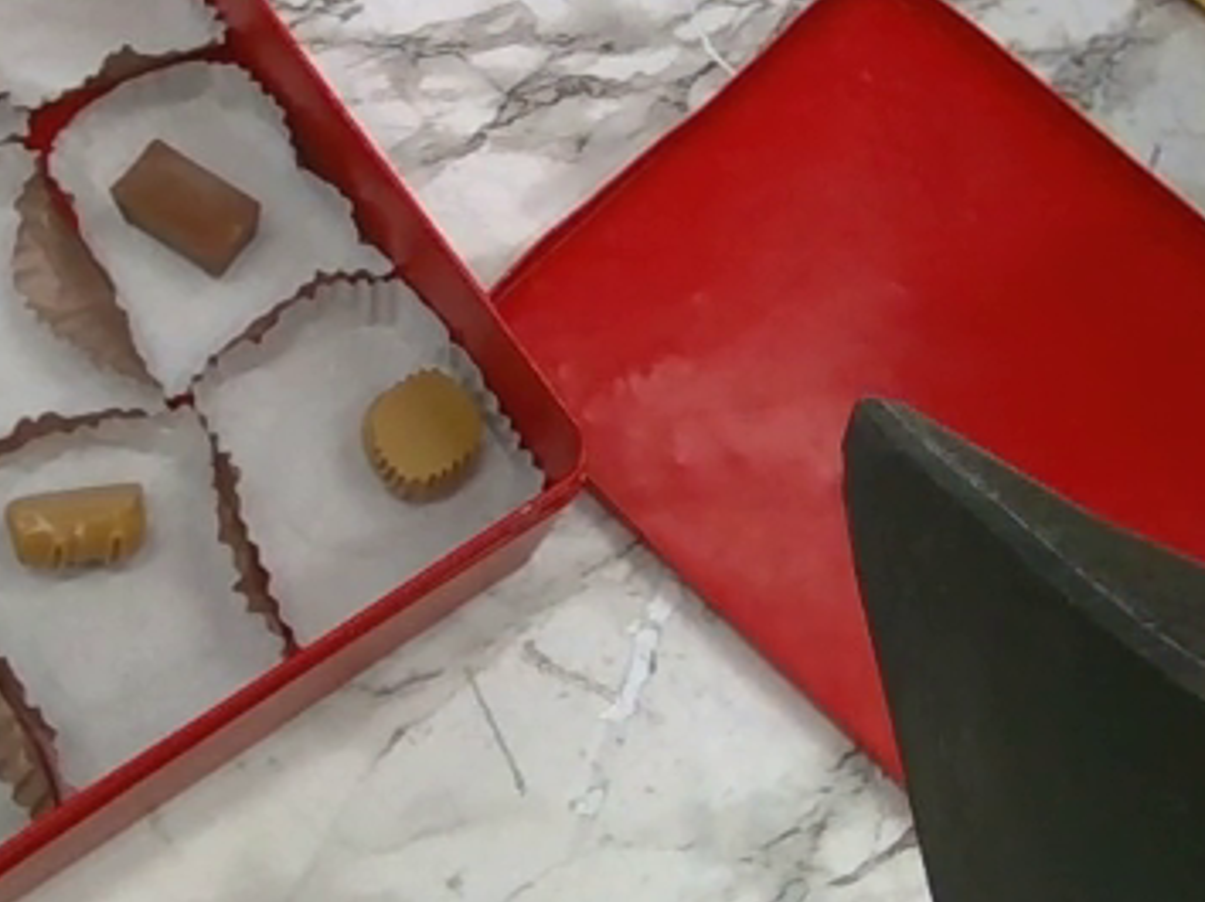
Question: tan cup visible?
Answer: Yes.

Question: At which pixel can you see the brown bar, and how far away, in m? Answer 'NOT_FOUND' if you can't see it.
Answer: <185, 205>, 0.390 m

